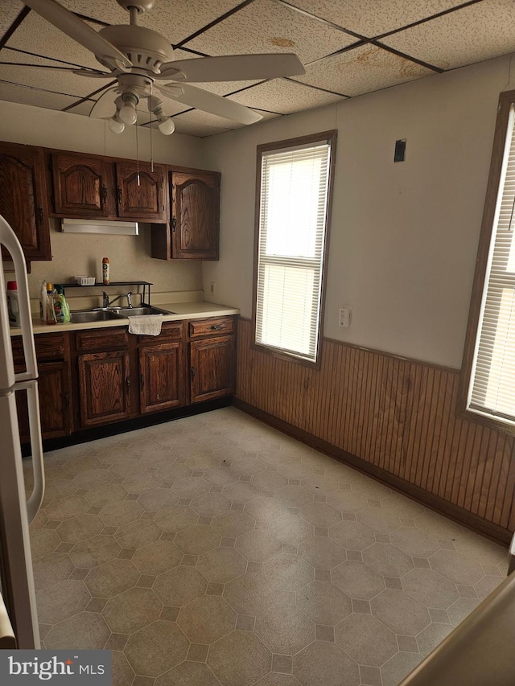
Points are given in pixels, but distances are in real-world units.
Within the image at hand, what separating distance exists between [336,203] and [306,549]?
223 centimetres

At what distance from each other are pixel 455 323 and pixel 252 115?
1577mm

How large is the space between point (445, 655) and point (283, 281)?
10.5 feet

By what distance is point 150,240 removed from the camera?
4.22 meters

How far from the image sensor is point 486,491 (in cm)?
250

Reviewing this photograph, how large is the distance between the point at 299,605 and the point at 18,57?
10.1 ft

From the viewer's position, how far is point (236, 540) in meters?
2.43

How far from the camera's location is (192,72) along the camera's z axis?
1606mm

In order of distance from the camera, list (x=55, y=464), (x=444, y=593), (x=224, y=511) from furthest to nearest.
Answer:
1. (x=55, y=464)
2. (x=224, y=511)
3. (x=444, y=593)

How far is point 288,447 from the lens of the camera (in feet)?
11.6

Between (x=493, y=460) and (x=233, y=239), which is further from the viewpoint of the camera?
(x=233, y=239)

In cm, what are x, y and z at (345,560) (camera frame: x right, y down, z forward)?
(45, 112, 230)

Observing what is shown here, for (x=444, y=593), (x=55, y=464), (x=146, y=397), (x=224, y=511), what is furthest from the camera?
(x=146, y=397)

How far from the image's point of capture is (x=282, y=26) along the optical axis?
6.43ft

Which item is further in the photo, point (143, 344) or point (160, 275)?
point (160, 275)

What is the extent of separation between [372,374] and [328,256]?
2.97ft

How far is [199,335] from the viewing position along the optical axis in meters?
3.99

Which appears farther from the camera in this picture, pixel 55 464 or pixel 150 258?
pixel 150 258

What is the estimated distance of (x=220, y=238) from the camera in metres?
4.29

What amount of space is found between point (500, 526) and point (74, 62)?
3417 mm

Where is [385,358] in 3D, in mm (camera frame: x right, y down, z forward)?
(844, 101, 2945)

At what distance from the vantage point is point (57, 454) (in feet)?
10.9

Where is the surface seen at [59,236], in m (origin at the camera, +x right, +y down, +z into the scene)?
(-1.63, -0.88, 3.70)
